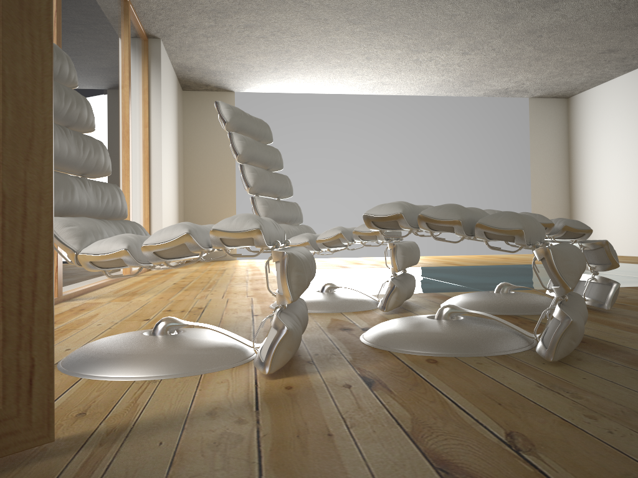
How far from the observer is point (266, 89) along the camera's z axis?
7.96m

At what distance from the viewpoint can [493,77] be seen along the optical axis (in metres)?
7.49

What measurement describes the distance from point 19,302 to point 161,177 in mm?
5154

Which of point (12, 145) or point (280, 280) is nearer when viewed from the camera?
point (12, 145)

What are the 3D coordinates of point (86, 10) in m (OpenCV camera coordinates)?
(-1.51, -1.38, 3.60)

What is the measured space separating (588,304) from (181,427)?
6.32 feet

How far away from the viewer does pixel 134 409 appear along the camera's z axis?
1.09 m

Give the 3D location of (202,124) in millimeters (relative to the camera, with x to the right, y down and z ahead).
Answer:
(-1684, -1409, 7961)

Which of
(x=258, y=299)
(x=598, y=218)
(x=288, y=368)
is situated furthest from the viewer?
(x=598, y=218)

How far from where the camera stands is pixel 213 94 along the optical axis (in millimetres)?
7992

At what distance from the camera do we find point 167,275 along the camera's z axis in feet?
16.2

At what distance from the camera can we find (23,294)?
844 millimetres

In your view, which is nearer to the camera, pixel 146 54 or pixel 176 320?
pixel 176 320

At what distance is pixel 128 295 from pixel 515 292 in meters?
2.16

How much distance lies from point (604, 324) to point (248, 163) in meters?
1.67

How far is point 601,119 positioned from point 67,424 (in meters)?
8.46

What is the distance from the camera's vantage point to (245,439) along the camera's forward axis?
36.1 inches

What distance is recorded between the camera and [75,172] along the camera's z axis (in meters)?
1.68

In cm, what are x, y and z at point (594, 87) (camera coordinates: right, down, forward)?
(403, -197, 807)

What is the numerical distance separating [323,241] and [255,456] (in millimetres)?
1573

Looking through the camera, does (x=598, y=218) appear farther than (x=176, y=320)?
Yes

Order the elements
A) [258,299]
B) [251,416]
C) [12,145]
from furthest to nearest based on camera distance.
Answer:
1. [258,299]
2. [251,416]
3. [12,145]

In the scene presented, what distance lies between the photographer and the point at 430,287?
3438 mm
